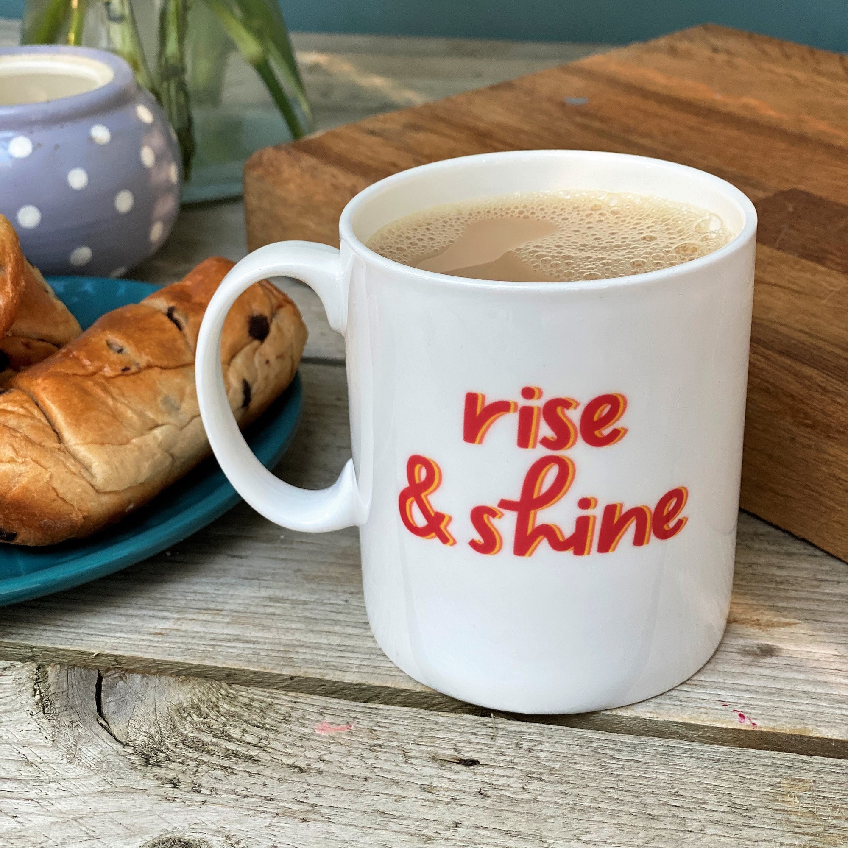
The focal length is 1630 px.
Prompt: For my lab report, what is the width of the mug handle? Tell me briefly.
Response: Something like 3.4 cm.

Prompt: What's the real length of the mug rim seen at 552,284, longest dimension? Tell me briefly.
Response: Somewhere around 8.2 cm.

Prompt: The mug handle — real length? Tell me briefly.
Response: 6.1 cm.

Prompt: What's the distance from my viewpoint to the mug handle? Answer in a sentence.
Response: It's about 35.4 cm away.

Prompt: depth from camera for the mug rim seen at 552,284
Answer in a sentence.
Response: That's 30.5 cm.

